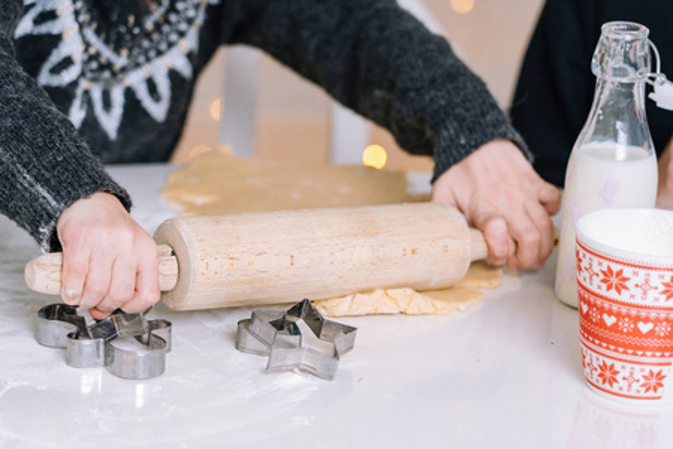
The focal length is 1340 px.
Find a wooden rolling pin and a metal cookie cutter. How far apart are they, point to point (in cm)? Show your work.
Wooden rolling pin: pixel (299, 253), depth ≈ 108.4 cm
Metal cookie cutter: pixel (106, 340), depth ≈ 101.0 cm
Difference in the image plane ≈ 15.7 cm
Depth difference = 108.4 - 101.0 = 7.4 cm
Total distance = √(difference in the image plane² + depth difference²) = √(15.7² + 7.4²) = 17.4 cm
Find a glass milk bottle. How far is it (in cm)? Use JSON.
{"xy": [609, 145], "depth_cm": 111.1}
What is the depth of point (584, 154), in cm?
111.3
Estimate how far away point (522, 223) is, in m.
1.228
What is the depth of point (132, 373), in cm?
98.5
